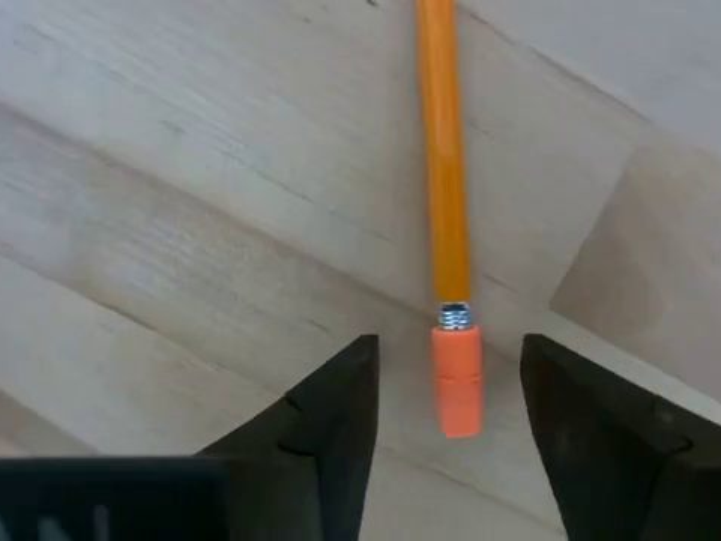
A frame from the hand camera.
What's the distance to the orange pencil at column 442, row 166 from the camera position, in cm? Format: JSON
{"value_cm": 10.4}
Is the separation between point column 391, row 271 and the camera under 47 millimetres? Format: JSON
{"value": false}
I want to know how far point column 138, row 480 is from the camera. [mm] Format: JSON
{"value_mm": 36}
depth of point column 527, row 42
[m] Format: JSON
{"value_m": 0.103}
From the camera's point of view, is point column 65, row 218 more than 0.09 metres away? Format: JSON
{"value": true}
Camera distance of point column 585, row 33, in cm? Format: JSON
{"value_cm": 10.2}
